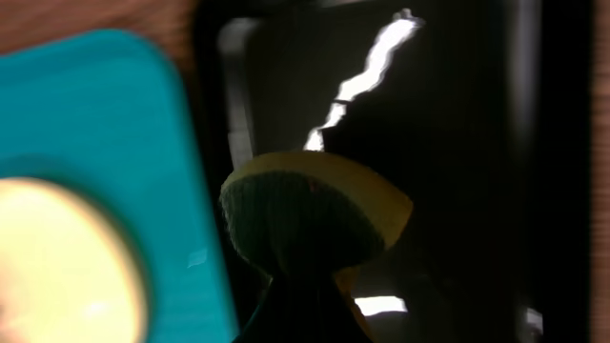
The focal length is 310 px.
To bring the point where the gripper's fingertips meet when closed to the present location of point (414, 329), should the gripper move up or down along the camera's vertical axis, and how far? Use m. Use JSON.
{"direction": "down", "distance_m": 0.073}

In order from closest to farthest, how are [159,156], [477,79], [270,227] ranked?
[270,227]
[477,79]
[159,156]

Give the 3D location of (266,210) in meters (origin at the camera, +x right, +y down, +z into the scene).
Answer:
(-0.011, 0.012, 0.095)

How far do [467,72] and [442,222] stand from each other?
89mm

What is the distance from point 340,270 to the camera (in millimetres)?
92

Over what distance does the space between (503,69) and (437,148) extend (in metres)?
0.054

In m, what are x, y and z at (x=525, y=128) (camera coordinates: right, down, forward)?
(0.124, -0.024, 0.171)

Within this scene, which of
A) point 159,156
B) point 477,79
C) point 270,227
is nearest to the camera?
point 270,227

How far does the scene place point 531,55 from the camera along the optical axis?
0.536ft

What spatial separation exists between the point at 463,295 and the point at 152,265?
0.742ft

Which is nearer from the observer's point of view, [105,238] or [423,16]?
[423,16]

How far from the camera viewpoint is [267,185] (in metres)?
0.095

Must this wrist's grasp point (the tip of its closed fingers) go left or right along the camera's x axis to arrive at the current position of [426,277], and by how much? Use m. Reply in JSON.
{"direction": "right", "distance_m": 0.081}

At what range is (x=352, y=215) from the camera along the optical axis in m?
0.092

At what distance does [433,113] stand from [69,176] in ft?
0.886

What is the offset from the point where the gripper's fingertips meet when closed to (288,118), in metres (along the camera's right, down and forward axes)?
(-0.009, -0.068, 0.102)

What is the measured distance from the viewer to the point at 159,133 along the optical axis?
0.219m

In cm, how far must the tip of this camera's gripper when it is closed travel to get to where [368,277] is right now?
12.7

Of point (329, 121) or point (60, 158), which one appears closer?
point (329, 121)

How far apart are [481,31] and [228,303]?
0.223 meters

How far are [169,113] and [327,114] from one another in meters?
0.111

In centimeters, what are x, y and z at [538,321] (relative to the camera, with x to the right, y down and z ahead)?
(14.5, 9.3, 18.8)

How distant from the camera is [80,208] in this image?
0.242 metres

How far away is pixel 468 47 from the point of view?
6.59 inches

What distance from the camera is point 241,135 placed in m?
0.203

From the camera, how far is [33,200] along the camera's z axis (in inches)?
9.81
